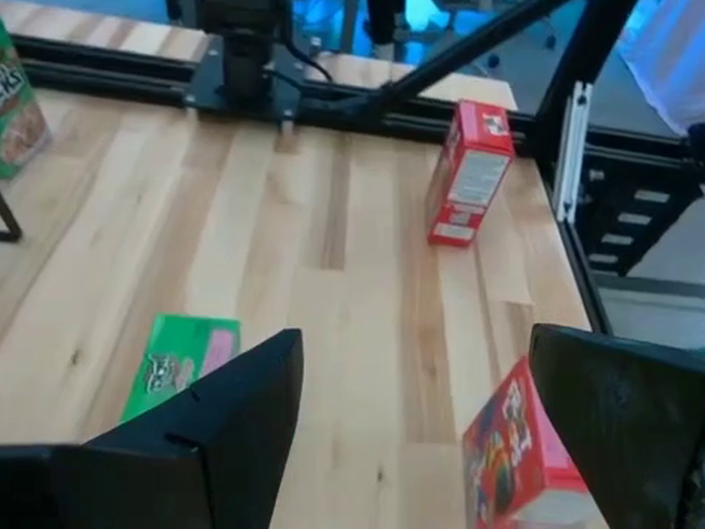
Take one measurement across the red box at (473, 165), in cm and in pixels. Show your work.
True size ≈ 13.4 cm
Edge pixels: (446, 244), (494, 106)
Apparent size = √((494 − 446)² + (244 − 106)²) = 146 px
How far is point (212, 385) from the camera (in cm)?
7.6
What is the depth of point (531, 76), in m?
2.695
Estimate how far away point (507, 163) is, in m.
0.400
